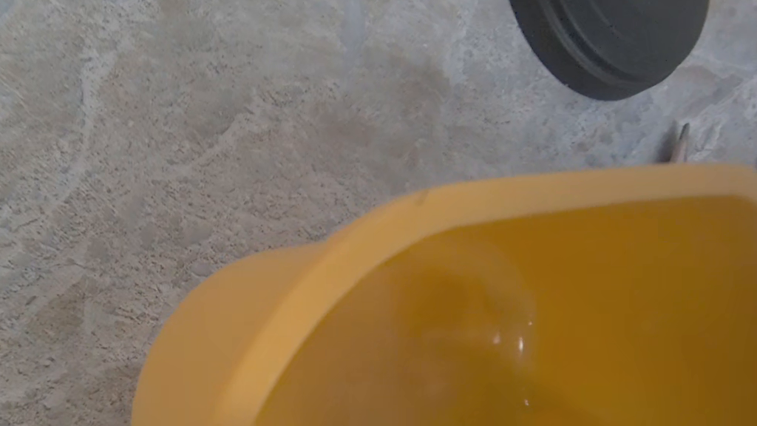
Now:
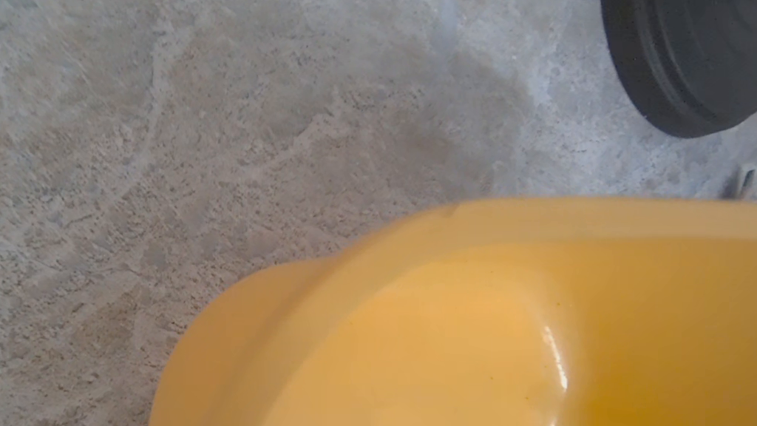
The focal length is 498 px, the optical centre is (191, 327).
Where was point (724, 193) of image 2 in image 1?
[661, 148]
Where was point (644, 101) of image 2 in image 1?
[562, 71]
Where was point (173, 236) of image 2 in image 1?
[113, 231]
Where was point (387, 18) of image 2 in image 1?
[296, 24]
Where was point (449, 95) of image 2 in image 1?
[364, 84]
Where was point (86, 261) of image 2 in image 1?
[35, 259]
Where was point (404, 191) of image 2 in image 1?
[330, 174]
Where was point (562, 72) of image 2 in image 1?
[475, 54]
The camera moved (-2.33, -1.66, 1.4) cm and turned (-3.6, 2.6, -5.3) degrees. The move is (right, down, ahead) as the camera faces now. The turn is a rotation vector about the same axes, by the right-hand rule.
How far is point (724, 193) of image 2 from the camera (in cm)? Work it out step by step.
Same point in image 1: (661, 148)
Lens distortion: small, but non-square pixels can throw off triangulation
Depth ≈ 22.5 cm
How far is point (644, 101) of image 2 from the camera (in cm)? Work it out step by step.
Same point in image 1: (562, 71)
Lens distortion: small, but non-square pixels can throw off triangulation
Depth ≈ 19.7 cm
